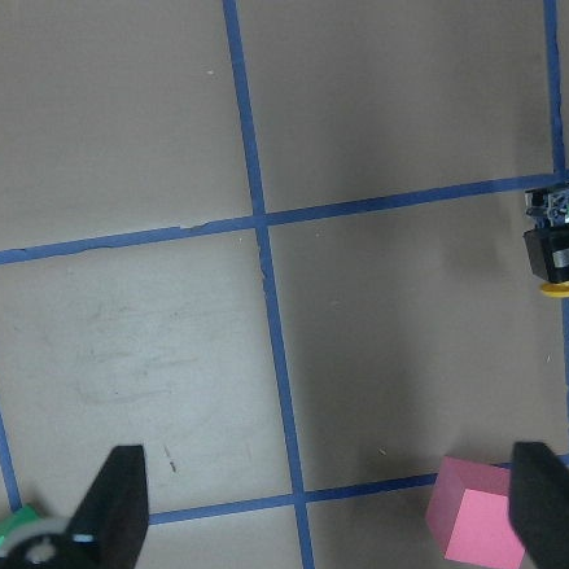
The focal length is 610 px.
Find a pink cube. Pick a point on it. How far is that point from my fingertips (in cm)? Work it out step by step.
Where the fingertips would meet: at (327, 456), depth ≈ 15.9 cm
Pink cube: at (468, 519), depth ≈ 46.1 cm
Ahead = object depth − fingertip depth = 46.1 − 15.9 = 30.2 cm
Right of the fingertips ≈ 12.9 cm
Down from the fingertips ≈ 12.1 cm
Straight-line distance = √(ahead² + right² + down²) = √(30.2² + 12.9² + 12.1²) = 35.0 cm
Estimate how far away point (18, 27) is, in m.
0.446
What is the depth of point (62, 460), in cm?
50.4
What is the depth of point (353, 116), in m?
0.463
